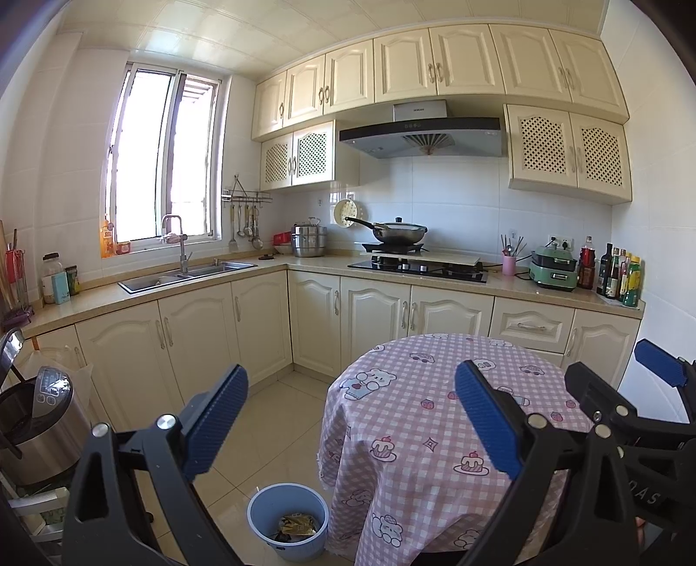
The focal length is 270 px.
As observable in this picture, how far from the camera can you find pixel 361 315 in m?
1.45

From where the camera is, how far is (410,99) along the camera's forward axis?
1188mm

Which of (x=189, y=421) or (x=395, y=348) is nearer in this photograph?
(x=189, y=421)

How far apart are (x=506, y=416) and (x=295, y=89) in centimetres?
215.3

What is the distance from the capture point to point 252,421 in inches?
51.12

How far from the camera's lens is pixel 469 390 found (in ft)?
0.34

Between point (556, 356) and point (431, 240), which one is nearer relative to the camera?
point (556, 356)

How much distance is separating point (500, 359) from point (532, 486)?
26.69 inches

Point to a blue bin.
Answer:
(288, 520)

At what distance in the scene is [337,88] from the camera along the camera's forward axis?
1.36 meters

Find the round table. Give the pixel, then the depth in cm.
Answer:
(435, 418), 42.5 cm

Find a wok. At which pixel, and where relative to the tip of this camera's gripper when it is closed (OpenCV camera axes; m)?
(398, 233), offset (0.270, -0.359, 1.342)

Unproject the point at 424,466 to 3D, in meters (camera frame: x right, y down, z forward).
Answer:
(0.107, 0.254, 0.319)

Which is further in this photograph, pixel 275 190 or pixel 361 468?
pixel 275 190

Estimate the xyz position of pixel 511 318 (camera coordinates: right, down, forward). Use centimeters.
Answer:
(71.5, 12.1, 103.3)

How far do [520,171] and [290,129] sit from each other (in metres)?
1.57

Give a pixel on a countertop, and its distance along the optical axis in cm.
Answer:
(305, 264), 165.1 cm

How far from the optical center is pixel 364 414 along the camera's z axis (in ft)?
1.46

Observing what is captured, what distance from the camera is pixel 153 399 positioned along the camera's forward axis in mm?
940

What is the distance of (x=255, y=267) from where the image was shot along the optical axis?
1.48 meters

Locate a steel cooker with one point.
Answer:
[37, 429]

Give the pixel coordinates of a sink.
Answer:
[192, 273]

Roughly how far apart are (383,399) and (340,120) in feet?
5.65
